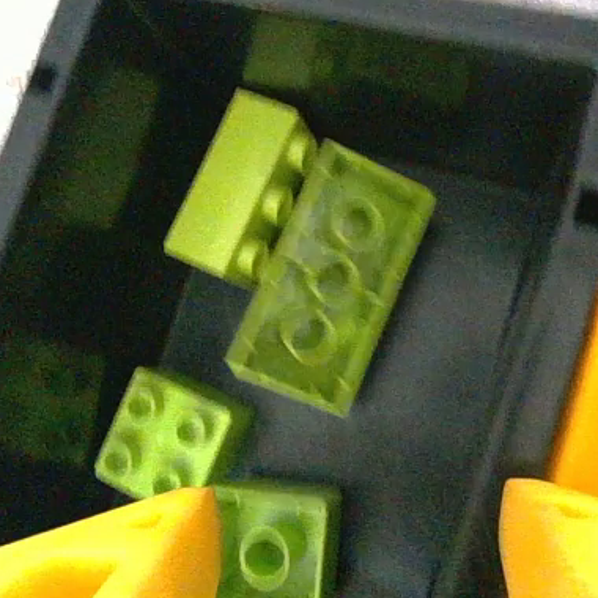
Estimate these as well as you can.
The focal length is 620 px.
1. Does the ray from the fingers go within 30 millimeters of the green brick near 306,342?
yes
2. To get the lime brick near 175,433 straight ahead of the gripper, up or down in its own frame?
down
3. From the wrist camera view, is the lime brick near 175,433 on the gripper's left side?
yes
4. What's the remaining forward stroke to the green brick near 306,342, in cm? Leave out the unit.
7.0
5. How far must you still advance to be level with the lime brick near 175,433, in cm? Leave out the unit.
6.3
